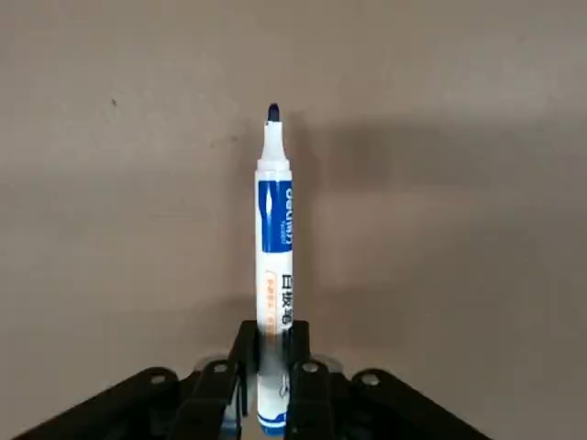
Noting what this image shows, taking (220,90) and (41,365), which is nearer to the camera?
(220,90)

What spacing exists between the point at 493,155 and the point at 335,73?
0.271ft

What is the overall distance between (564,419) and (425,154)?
16.7cm

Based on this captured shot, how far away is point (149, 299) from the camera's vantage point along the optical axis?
181mm

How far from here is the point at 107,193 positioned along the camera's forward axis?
0.558ft

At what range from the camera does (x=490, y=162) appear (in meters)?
0.165

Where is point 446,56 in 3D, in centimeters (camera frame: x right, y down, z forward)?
(6.7, -7.5, 15.6)

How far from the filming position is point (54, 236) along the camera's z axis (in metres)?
0.175

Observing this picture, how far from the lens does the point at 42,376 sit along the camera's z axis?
0.627 ft

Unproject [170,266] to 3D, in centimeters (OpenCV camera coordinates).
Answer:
(-6.2, 2.1, 17.7)

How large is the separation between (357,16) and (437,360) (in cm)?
17.2

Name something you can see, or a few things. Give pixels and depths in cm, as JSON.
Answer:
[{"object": "marker", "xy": [274, 266], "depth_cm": 13.7}]

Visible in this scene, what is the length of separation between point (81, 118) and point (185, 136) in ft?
0.160

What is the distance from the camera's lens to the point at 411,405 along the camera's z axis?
91mm

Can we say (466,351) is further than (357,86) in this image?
Yes

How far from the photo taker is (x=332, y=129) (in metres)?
0.163

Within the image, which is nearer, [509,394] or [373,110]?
[373,110]

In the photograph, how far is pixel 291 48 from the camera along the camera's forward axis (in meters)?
0.156
